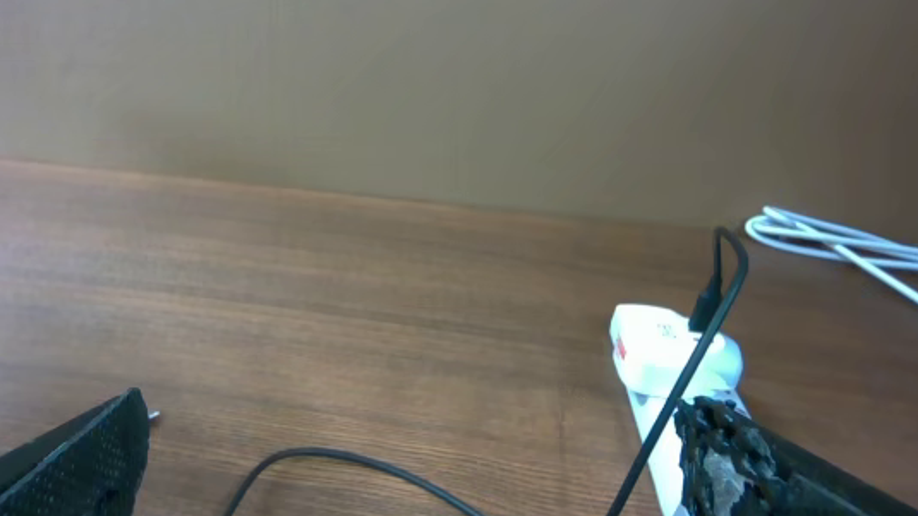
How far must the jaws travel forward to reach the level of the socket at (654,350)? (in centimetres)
Looks like 20.0 cm.
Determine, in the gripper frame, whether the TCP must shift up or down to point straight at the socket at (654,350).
For pointing at the socket at (654,350), the required vertical shift in the gripper frame is down.
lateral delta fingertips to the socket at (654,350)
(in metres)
0.141 m right to line up with the socket at (654,350).
